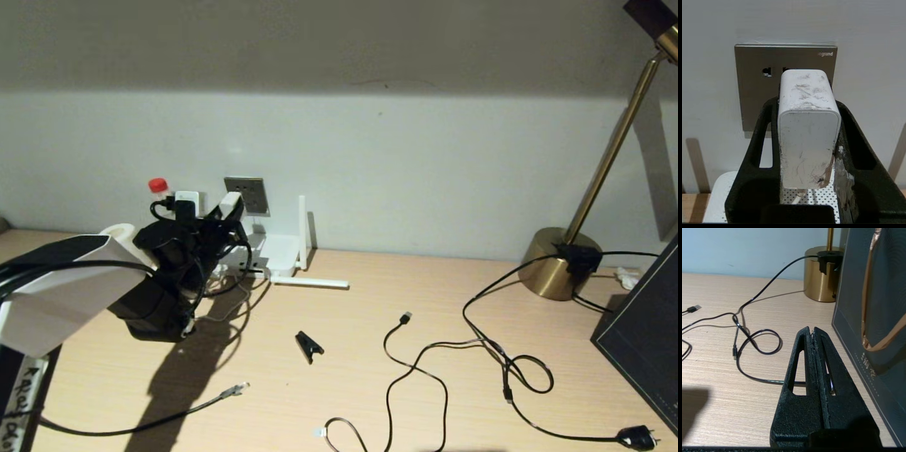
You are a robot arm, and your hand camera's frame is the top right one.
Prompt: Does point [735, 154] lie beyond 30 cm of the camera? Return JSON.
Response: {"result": false}

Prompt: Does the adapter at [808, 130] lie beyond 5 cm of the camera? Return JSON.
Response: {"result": true}

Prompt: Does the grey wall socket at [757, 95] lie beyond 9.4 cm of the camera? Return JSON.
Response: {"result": true}

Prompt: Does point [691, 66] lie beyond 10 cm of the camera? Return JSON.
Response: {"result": true}

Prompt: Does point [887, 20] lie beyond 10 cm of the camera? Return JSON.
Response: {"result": true}

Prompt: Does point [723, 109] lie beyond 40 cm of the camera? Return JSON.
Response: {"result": false}

